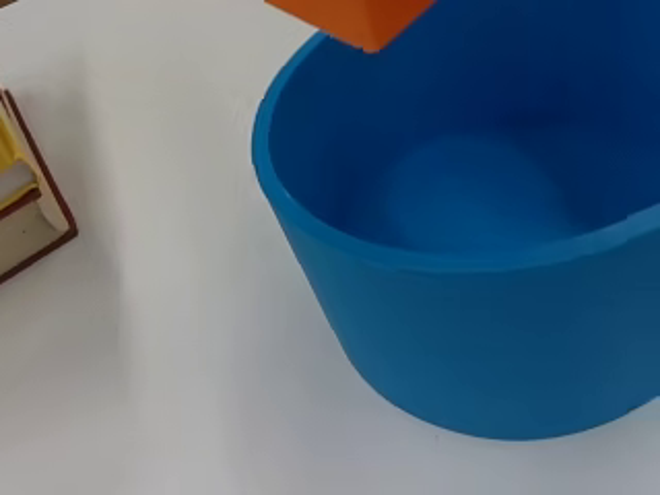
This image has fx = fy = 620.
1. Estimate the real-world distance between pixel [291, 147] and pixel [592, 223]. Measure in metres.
~0.142 metres.
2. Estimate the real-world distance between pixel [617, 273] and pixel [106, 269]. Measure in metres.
~0.286 metres.
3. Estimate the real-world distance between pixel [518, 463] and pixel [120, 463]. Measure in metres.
~0.168 metres.
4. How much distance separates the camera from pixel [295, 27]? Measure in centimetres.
~49.0 centimetres.
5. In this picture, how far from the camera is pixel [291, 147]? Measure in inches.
~9.9 inches.
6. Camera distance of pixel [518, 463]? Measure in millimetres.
~231 millimetres.
